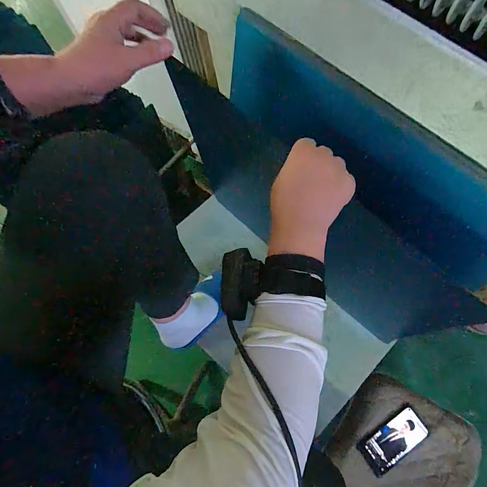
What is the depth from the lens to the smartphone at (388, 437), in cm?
71.3
